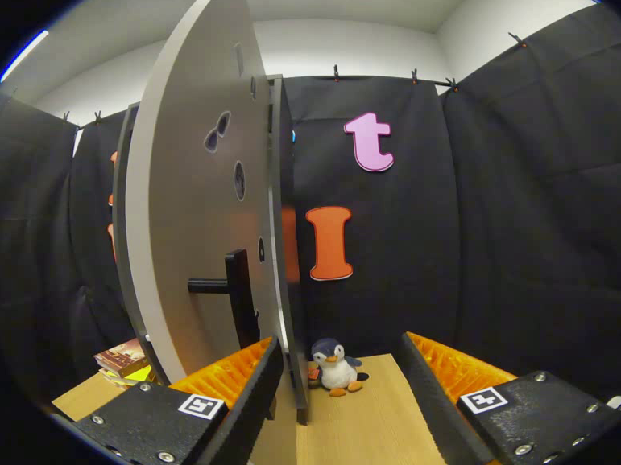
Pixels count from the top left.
* **pixel column 436, row 52 vs pixel column 304, row 154 closest:** Pixel column 304, row 154.
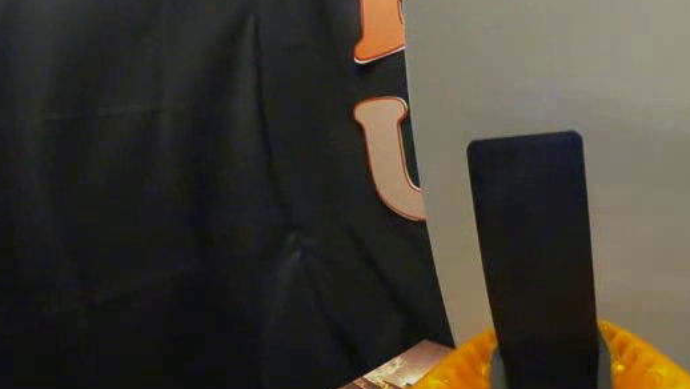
* **pixel column 418, row 309 vs pixel column 308, row 180 closest:** Pixel column 418, row 309.
